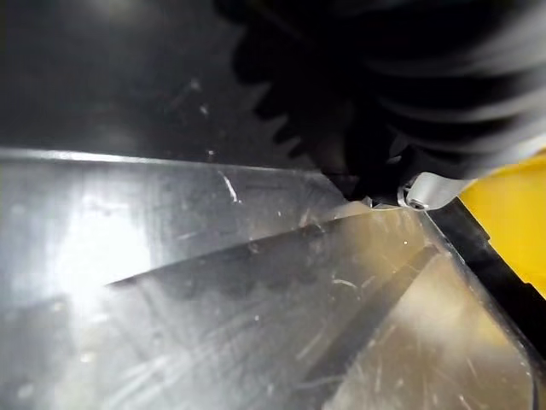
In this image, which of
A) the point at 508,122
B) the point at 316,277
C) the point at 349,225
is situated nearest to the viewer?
the point at 508,122

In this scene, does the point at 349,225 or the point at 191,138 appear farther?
the point at 349,225

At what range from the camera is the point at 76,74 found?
1.81 inches

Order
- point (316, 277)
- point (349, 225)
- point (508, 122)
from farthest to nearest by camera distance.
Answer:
point (349, 225) > point (316, 277) > point (508, 122)

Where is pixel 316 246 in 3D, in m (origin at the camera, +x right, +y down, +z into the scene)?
(0.014, 0.009, 0.098)

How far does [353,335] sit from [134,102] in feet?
0.29

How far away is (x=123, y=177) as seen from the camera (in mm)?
62

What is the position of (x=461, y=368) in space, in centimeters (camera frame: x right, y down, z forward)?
(8.3, 6.7, 12.1)

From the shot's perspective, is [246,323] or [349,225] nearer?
[246,323]

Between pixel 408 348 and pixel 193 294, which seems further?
pixel 408 348

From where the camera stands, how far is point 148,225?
0.200ft

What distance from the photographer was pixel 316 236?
100 millimetres

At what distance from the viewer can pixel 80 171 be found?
57 mm

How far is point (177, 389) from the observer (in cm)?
5.2

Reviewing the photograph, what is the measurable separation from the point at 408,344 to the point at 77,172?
0.12m

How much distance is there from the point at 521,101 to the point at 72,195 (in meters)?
0.10

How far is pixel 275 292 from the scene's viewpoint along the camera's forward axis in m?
0.08

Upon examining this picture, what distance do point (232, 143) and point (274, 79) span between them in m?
0.02

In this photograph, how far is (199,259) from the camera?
0.07 m

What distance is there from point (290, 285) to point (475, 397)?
0.11m

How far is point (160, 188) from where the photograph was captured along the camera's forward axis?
2.64 inches

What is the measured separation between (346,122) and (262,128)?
0.101 feet

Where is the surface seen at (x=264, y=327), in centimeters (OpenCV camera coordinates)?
(-0.4, 2.8, 7.0)
